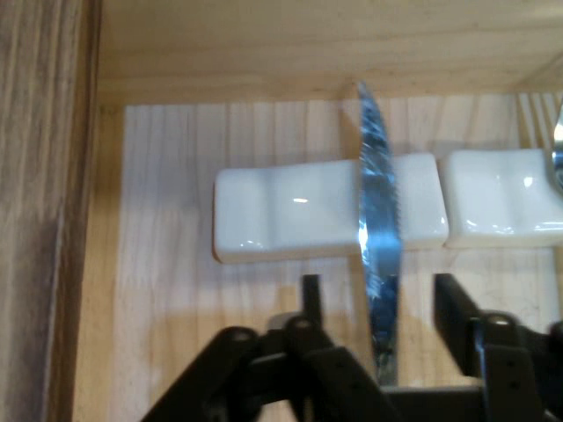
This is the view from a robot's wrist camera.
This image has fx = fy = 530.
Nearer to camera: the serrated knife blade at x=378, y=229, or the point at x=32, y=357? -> The point at x=32, y=357
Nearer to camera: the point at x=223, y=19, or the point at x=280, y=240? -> The point at x=223, y=19
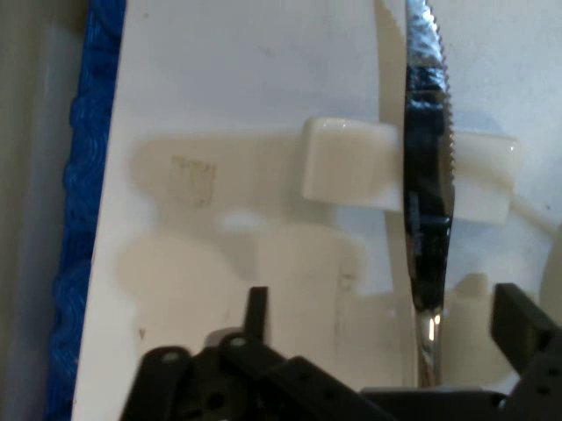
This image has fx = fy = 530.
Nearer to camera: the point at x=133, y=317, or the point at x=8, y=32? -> The point at x=133, y=317
